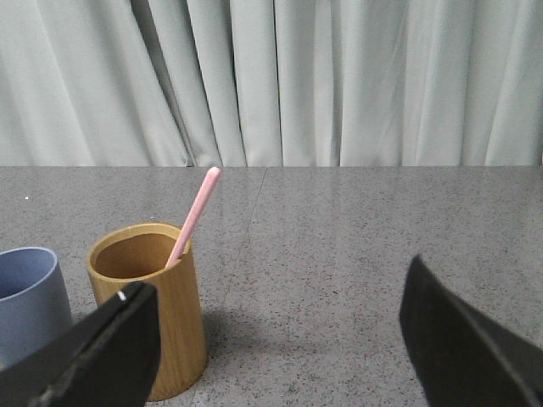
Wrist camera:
Prompt: To push the bamboo holder near (132, 253) out of the shot without it ever being centred, should the camera turn left or right?
Options: right | left
Response: right

Prompt: If the bamboo holder near (132, 253) were nudged away from the picture's centre line, which way would it travel, right or left?
Options: left | right
Response: left

